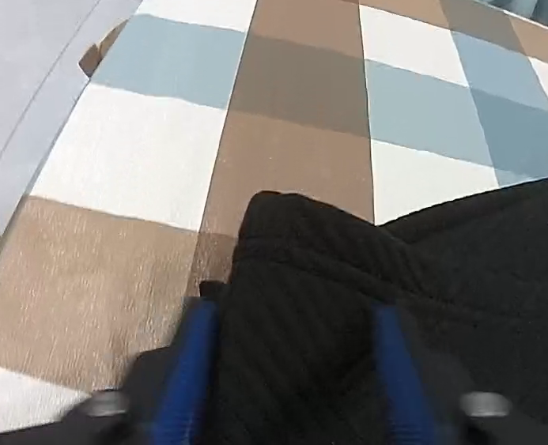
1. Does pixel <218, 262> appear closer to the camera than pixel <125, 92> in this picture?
yes
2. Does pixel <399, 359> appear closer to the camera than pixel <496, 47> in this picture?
yes
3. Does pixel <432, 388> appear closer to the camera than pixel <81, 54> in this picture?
yes
